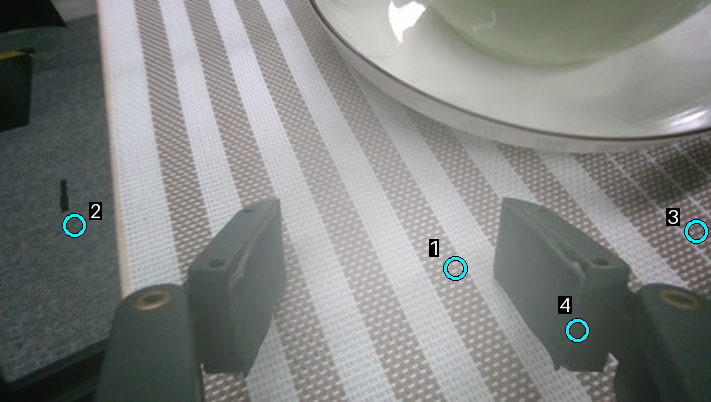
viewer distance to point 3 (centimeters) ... 11.5
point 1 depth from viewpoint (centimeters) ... 10.9
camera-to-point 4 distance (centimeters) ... 6.6
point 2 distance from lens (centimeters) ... 91.4
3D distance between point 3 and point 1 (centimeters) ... 7.9
